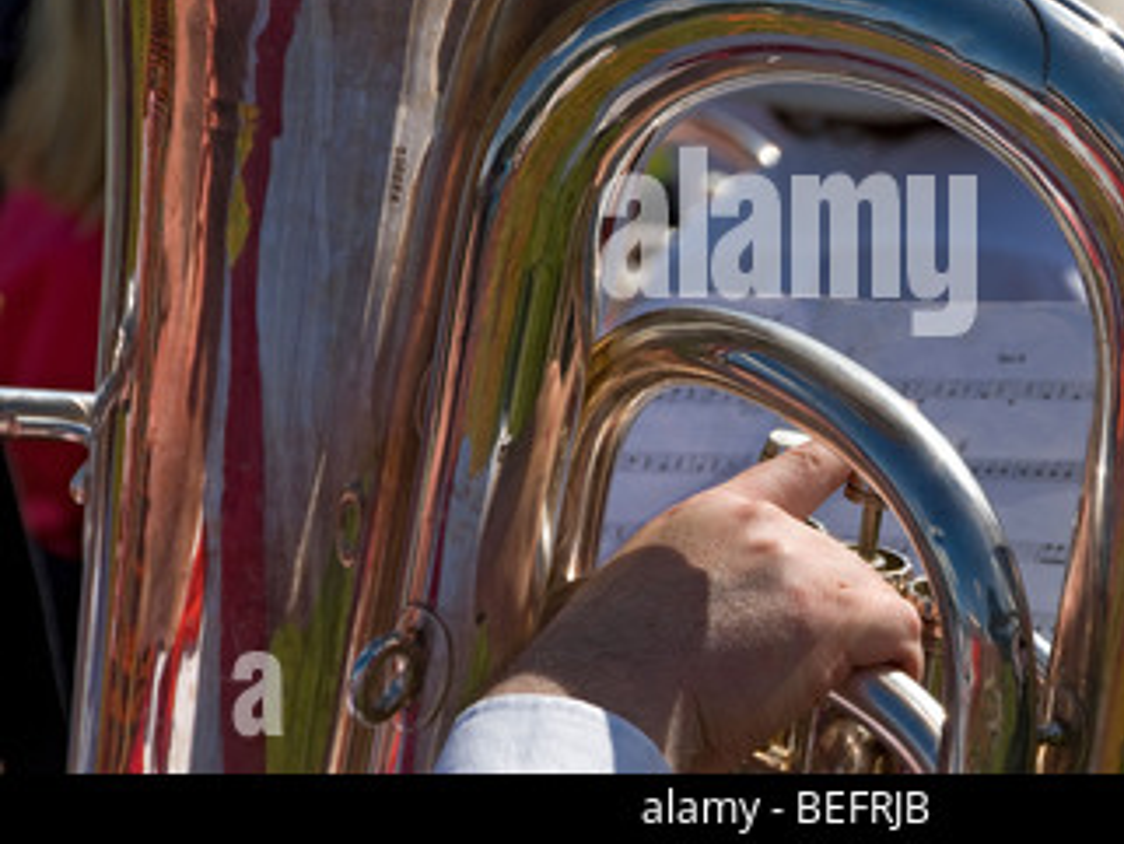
camera-nearest of the sheet music and the curved brass tube at pixel <1034, 124> = curved brass tube
the point at <565, 285> z-depth (metres) = 1.39
the point at <751, 243> vs the point at <306, 618> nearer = point at <306, 618>
Distance (the curved brass tube at pixel <1034, 124>, the sheet music at pixel <950, 379>) (metres) = 0.35
est. distance the point at <306, 618> to the point at <751, 243> (metres) = 0.39
